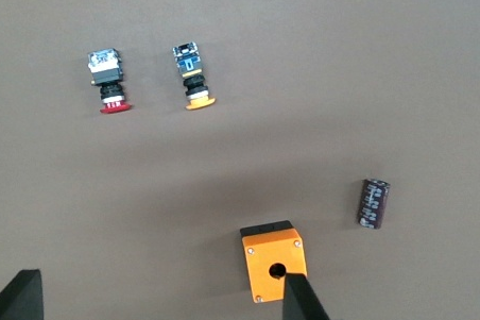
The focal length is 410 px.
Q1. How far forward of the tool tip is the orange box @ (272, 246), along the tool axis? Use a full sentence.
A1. In the gripper's forward direction, the gap from the tips to the orange box @ (272, 246) measures 33.8 cm.

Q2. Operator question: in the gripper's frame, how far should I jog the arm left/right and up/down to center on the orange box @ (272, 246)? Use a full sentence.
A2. The gripper should go 11.2 cm to the right and 12.1 cm down.

